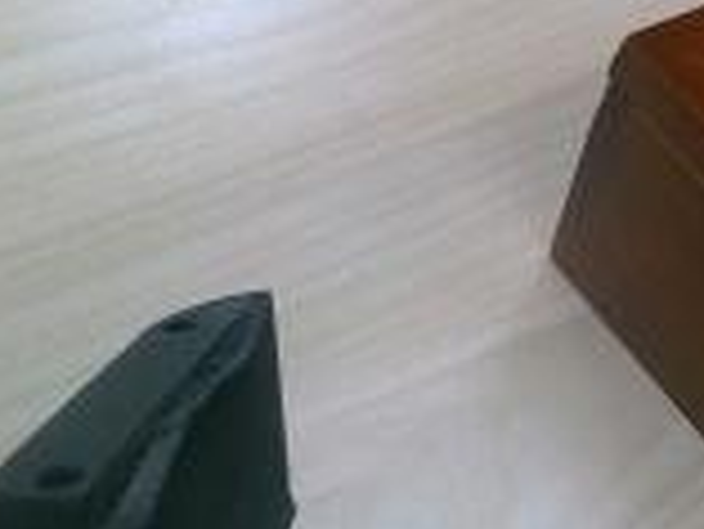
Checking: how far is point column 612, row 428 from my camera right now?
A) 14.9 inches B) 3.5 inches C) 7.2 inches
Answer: C
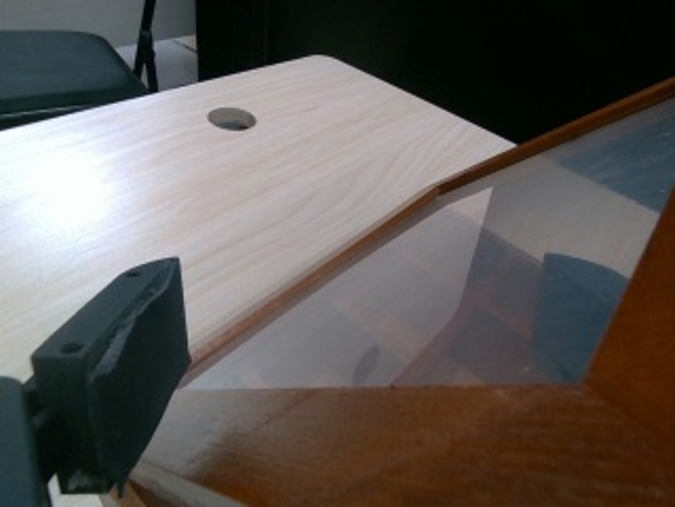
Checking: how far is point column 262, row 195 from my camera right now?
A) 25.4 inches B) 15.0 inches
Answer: B
